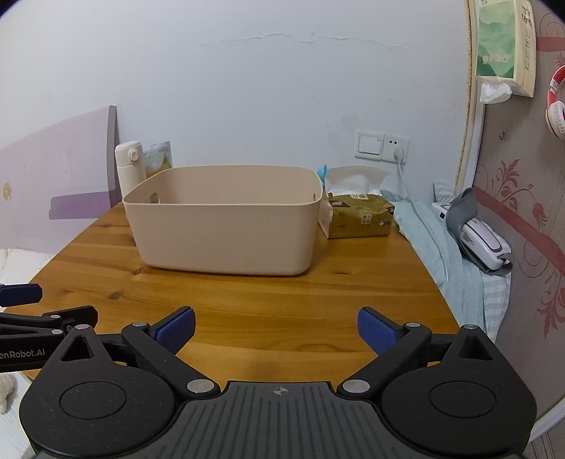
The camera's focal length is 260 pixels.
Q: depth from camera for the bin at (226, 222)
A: 0.316 metres.
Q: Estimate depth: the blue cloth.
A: 0.472 metres.
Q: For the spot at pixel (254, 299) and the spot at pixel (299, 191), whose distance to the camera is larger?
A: The spot at pixel (299, 191).
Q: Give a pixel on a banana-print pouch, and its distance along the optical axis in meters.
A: I can't find the banana-print pouch in this picture.
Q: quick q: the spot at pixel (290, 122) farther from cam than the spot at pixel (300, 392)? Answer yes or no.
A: Yes.
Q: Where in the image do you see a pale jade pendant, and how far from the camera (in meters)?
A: I can't answer that: there isn't a pale jade pendant in the photo.
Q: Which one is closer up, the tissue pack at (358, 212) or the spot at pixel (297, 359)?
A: The spot at pixel (297, 359).
